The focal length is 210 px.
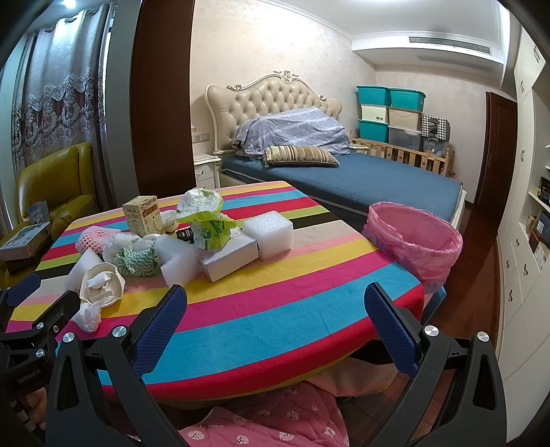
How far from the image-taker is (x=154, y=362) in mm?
66

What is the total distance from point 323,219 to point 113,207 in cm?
187.5

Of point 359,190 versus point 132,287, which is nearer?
point 132,287

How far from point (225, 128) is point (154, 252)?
6.508 feet

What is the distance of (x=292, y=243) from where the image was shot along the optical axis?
1.287ft

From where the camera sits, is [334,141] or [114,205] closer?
[114,205]

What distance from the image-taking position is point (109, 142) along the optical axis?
3.867ft

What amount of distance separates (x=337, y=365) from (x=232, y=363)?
204 mm

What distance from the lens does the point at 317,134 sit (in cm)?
198.2

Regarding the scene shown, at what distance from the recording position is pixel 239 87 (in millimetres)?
1899

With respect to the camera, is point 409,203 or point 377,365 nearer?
point 377,365

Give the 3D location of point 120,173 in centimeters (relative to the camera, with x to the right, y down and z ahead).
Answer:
(-126.5, -44.0, 133.6)

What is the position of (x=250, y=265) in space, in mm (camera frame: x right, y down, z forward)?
(-43, 60, 335)

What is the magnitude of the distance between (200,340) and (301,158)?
1467 millimetres

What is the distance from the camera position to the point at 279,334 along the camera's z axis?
222mm

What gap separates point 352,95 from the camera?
3033 mm

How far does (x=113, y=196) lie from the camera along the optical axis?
142.3 cm

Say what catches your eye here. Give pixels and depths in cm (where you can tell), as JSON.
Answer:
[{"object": "pink liner", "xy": [413, 241]}, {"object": "green plastic bag", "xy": [210, 227], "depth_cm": 29.9}, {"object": "white box", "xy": [230, 254], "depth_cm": 30.2}, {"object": "yellow carton", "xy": [143, 215], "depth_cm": 32.3}, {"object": "pink quilt", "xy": [268, 423]}, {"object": "striped cloth", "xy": [275, 309], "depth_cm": 25.5}]
